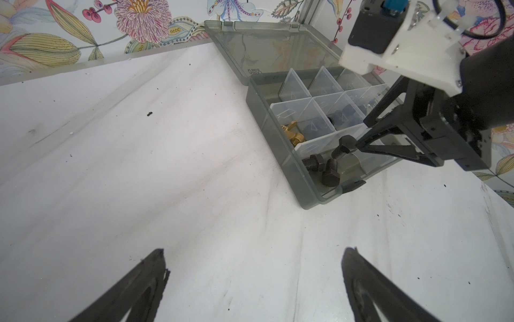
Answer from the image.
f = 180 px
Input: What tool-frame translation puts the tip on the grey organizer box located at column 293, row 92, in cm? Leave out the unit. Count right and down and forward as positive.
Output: +6.5, -4.2, +25.0
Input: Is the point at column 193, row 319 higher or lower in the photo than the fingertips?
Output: lower
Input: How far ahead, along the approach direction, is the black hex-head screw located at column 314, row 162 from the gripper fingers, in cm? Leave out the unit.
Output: 16.7
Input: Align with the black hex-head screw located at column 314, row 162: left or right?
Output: right
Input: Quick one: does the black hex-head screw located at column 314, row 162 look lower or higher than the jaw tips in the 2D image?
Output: higher
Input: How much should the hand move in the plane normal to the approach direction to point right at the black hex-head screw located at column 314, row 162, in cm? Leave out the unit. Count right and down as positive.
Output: +8.7, +3.7
